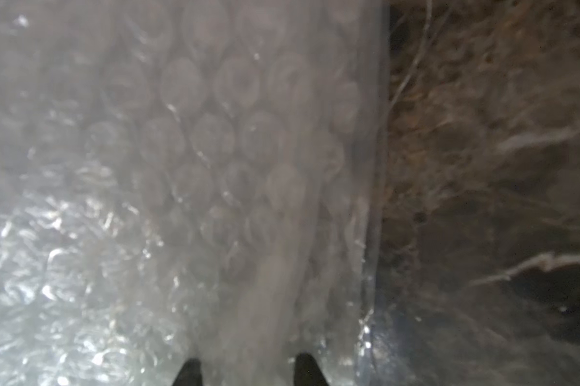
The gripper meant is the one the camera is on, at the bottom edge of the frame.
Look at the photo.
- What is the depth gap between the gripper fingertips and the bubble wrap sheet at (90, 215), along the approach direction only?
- Around 0.014 metres forward.
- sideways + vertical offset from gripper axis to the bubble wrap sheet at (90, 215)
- Adjust 0.044 metres left and 0.041 metres up.
